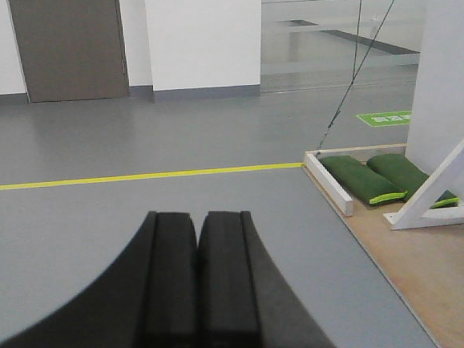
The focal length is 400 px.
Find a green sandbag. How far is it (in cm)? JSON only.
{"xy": [364, 183], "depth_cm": 177.7}
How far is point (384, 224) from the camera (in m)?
1.610
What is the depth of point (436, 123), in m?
1.843
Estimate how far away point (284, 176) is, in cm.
206.9
